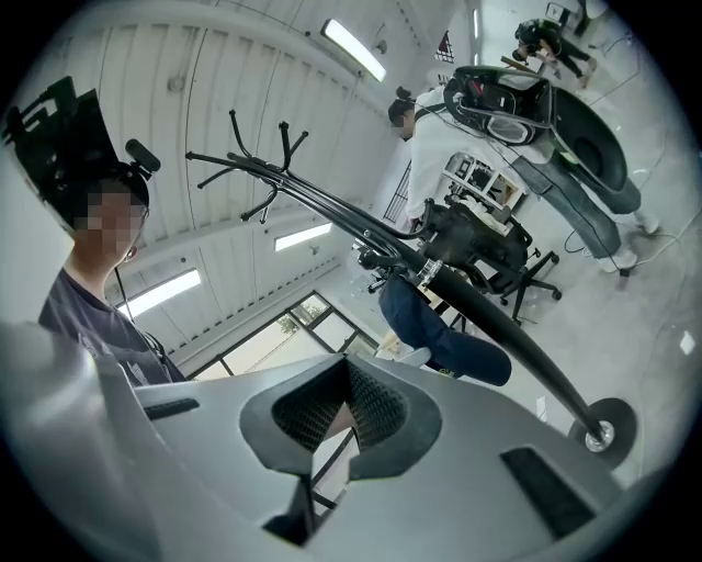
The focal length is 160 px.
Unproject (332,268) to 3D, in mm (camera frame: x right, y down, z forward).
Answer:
(-442, -242, 4975)

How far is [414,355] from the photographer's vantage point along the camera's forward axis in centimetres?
24.6

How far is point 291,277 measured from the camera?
382.6cm

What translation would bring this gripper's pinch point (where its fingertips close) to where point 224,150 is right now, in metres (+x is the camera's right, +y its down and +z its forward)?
(-1.218, -1.302, 1.080)

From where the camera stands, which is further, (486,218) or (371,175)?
(371,175)

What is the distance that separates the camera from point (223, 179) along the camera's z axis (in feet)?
4.522

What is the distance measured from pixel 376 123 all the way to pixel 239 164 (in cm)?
348.4

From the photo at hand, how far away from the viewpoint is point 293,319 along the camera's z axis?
3749mm

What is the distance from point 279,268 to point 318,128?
2.542 meters

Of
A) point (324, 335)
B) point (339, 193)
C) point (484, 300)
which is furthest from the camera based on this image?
point (324, 335)

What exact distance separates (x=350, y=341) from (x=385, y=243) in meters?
3.978

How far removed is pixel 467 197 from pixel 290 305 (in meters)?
4.356

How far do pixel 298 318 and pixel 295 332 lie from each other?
35.3 cm

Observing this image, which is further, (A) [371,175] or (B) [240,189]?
(A) [371,175]

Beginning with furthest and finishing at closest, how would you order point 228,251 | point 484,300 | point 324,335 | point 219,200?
point 324,335 → point 228,251 → point 219,200 → point 484,300

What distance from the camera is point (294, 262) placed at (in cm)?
355.2

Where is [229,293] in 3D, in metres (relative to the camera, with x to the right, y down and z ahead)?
(-2.004, 0.294, 2.482)

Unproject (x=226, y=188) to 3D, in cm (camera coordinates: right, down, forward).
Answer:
(-133.8, -97.5, 147.2)

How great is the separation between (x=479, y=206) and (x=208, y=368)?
18.494ft

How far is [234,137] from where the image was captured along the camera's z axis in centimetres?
116.9

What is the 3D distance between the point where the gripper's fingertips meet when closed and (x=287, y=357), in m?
3.655

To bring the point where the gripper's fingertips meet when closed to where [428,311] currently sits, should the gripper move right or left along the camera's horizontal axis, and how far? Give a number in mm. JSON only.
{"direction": "right", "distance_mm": 162}

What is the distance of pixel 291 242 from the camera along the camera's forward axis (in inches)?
95.39

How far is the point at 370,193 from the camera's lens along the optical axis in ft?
13.606

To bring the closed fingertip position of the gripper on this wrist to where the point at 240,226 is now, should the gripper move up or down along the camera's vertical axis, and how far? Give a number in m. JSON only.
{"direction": "up", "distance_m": 0.658}

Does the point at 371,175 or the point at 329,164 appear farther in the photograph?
the point at 371,175

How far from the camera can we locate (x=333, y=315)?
4257 millimetres
